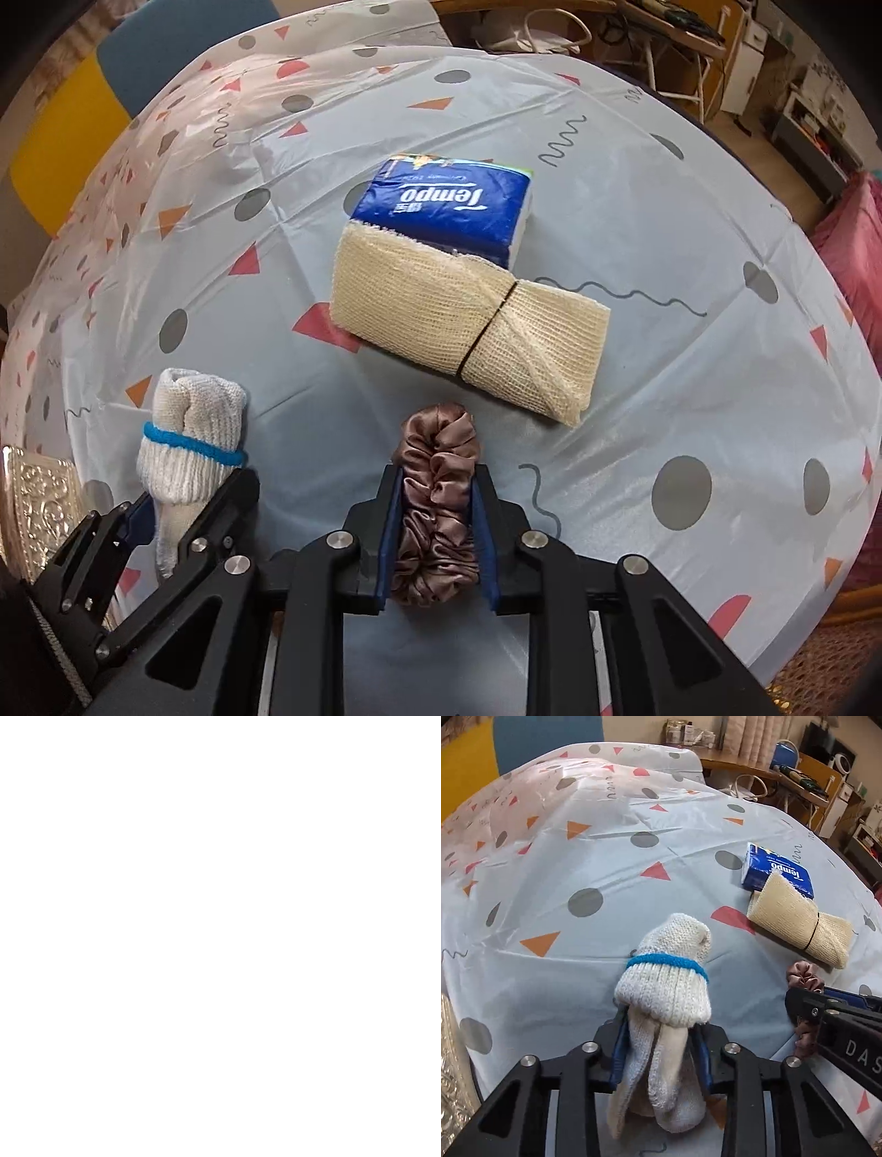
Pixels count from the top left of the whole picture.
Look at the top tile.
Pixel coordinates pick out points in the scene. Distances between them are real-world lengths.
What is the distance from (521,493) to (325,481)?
79mm

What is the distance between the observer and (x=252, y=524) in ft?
0.43

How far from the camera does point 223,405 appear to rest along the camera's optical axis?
0.415ft

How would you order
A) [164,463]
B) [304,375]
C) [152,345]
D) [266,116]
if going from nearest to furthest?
[164,463]
[304,375]
[152,345]
[266,116]

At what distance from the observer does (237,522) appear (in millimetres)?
111

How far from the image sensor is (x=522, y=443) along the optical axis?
4.87 inches

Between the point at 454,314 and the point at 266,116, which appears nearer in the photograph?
the point at 454,314

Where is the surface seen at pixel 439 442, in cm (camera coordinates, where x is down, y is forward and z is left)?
(2.0, 11.8, -0.2)

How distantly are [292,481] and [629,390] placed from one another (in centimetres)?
14.8

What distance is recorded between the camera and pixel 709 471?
4.15 inches

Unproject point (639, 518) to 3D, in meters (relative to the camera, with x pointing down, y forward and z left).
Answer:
(0.053, 0.107, -0.081)

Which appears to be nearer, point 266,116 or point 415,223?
point 415,223

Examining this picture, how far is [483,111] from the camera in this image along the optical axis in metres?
0.18

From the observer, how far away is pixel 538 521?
115 millimetres

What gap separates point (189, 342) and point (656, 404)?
25.0 centimetres

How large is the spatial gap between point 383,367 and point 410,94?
0.24m

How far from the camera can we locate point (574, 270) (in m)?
0.14
